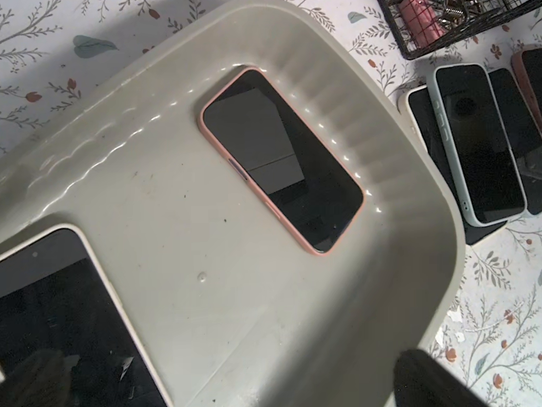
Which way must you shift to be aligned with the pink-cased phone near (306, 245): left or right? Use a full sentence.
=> The lateral correction needed for the pink-cased phone near (306, 245) is to the right.
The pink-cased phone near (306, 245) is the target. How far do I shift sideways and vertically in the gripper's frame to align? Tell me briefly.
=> It's 67mm right and 92mm down.
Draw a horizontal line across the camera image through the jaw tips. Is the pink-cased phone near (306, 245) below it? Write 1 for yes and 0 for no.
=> 0.
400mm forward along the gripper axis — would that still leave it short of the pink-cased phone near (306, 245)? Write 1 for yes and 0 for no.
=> 0
